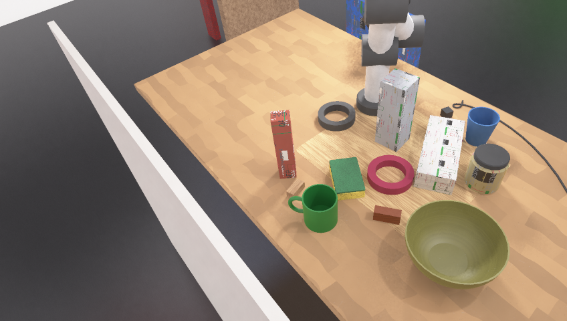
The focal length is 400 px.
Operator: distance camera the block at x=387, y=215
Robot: 91.1 centimeters
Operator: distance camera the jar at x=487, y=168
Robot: 90.0 centimeters
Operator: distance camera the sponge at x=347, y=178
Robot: 99.2 centimeters
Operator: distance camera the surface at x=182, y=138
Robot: 121.4 centimeters
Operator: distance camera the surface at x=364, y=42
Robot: 105.3 centimeters
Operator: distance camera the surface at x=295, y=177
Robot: 105.6 centimeters
